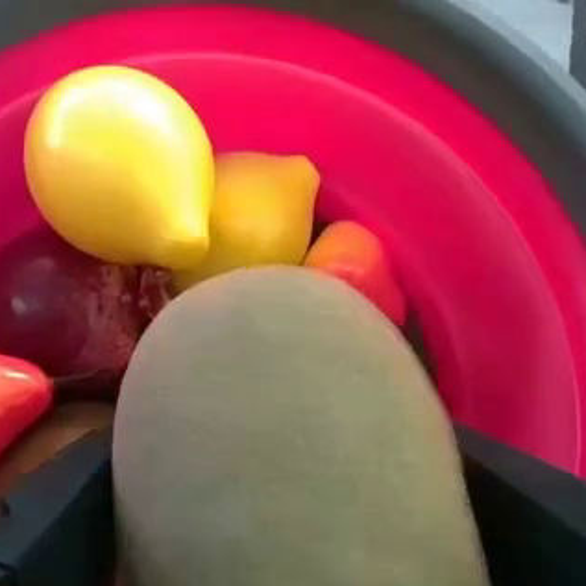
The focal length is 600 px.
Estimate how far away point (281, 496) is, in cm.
6.7
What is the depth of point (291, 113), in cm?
16.1
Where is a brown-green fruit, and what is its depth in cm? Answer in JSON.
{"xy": [293, 461], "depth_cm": 6.8}
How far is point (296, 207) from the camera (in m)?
0.160
